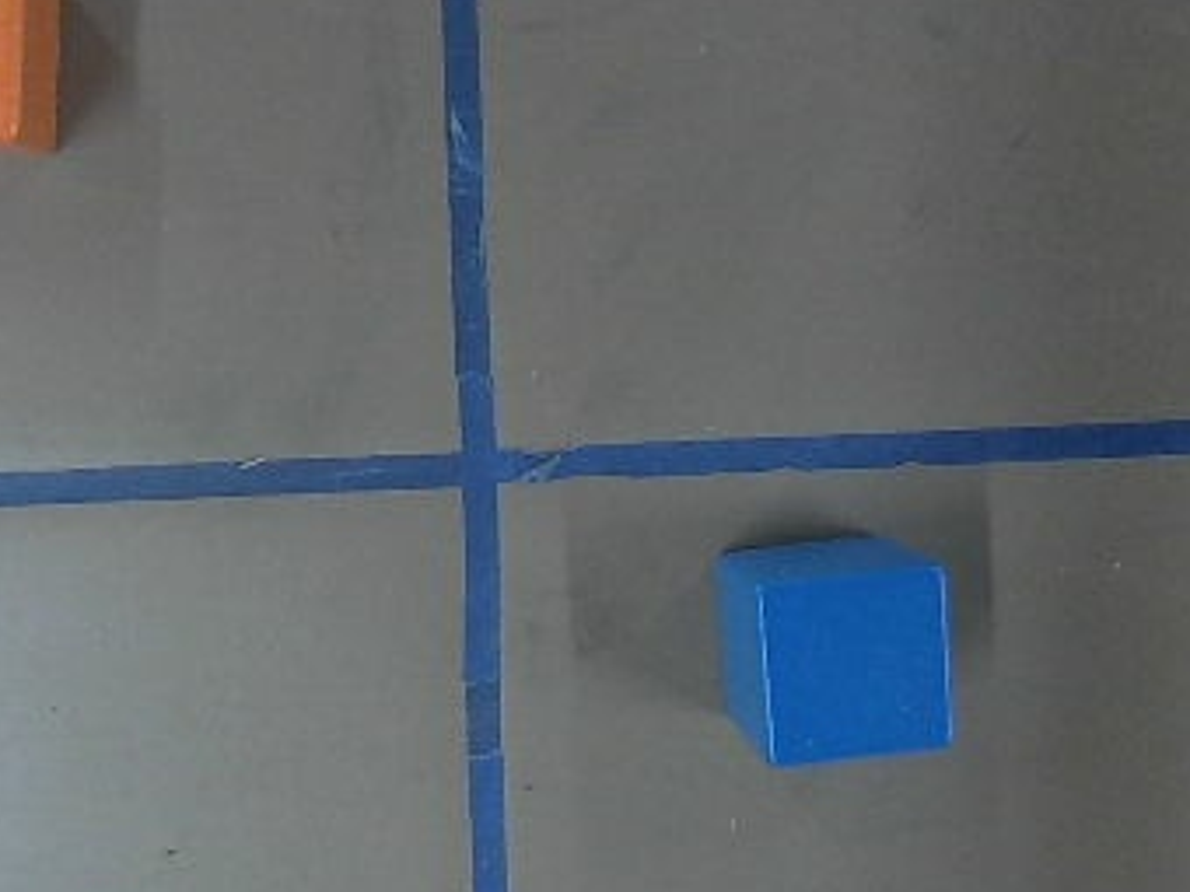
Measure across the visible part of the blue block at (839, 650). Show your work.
Physical size ~ 5.8 cm
Opposite edges: (727, 657), (950, 644)
Apparent size = sqrt((950 - 727)**2 + (657 - 644)**2) = 223 px
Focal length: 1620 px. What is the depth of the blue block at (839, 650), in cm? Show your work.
Depth = focal length * physical size / apparent size = 1620 * 5.8 / 223 = 42.1 cm
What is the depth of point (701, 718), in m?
0.47
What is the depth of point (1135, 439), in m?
0.46
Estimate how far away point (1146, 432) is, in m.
0.46
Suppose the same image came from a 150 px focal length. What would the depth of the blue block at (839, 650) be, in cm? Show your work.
Depth = focal length * physical size / apparent size = 150 * 5.8 / 223 = 3.9 cm
